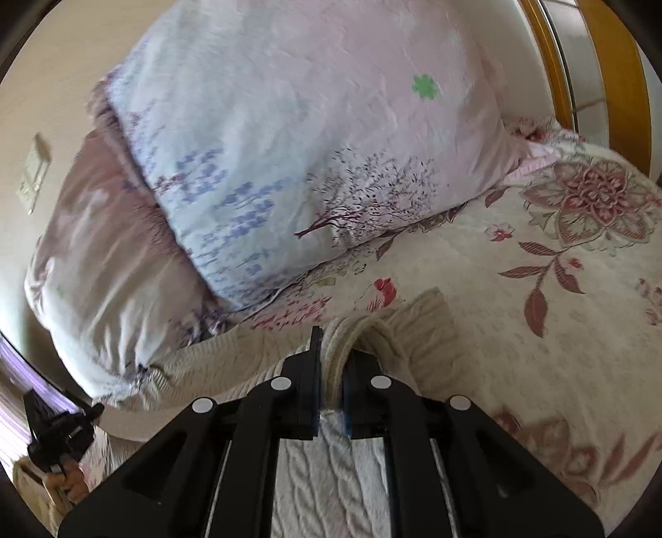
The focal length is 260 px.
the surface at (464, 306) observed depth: 0.168 m.
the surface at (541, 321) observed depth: 0.125 m.
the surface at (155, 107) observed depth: 0.176 m.
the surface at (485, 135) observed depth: 0.188 m.
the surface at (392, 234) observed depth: 0.270 m.
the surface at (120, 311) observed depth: 0.255 m.
